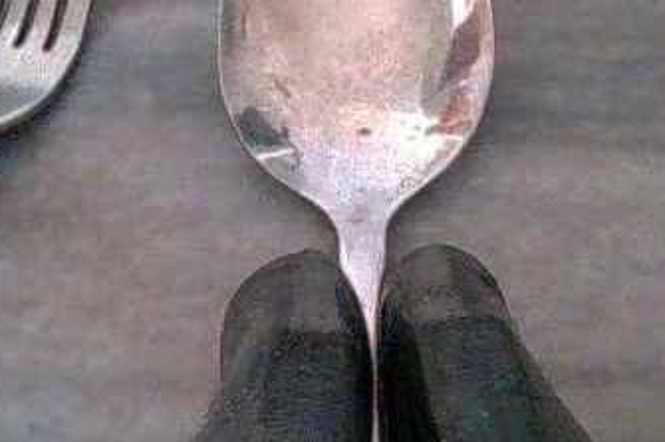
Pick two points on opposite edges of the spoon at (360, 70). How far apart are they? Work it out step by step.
True span ~ 4.4 cm
Edge pixels: (221, 24), (481, 110)
Apparent span = sqrt((481 - 221)**2 + (110 - 24)**2) = 274 px
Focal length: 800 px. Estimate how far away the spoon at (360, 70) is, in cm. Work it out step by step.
Distance = focal length * true span / apparent span = 800 * 4.4 / 274 = 12.8 cm
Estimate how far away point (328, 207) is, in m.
0.114
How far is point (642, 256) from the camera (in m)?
0.100
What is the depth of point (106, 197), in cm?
11.3
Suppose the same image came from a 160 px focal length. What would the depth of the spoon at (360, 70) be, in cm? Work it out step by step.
Distance = focal length * true span / apparent span = 160 * 4.4 / 274 = 2.6 cm
